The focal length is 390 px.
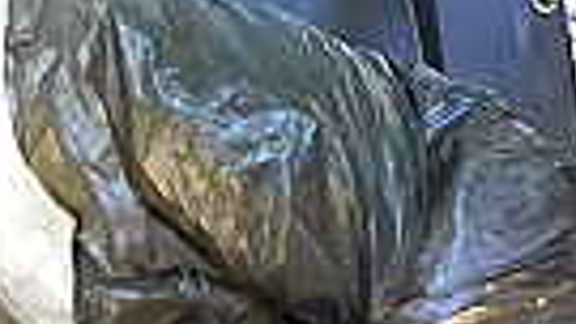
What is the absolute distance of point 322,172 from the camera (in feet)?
0.369

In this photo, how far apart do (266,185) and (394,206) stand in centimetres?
3.9

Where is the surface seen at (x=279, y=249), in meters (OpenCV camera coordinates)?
(-0.003, 0.027, 0.119)

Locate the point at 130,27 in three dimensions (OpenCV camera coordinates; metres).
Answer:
(-0.055, -0.047, 0.130)

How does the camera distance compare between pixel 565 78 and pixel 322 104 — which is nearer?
pixel 322 104

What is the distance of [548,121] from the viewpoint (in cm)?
57.2

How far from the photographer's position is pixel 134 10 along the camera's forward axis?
134 millimetres

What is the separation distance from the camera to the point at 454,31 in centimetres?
54.4

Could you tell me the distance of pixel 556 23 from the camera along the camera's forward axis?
22.59 inches

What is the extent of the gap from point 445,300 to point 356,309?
2.8 cm

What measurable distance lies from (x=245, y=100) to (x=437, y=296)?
8.2 cm

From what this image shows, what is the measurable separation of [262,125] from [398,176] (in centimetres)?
4.6

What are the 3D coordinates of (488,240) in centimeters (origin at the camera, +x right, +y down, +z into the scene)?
(6.3, 2.5, 12.6)

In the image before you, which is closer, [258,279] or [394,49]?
[258,279]

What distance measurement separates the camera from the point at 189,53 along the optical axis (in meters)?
0.127

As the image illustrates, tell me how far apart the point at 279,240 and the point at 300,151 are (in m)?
0.029

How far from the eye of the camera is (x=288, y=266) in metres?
0.118

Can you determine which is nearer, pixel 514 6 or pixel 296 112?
pixel 296 112

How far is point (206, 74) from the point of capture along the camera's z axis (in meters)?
0.119

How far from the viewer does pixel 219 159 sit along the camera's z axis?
12.0 cm

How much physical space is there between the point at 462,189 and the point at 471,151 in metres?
0.018
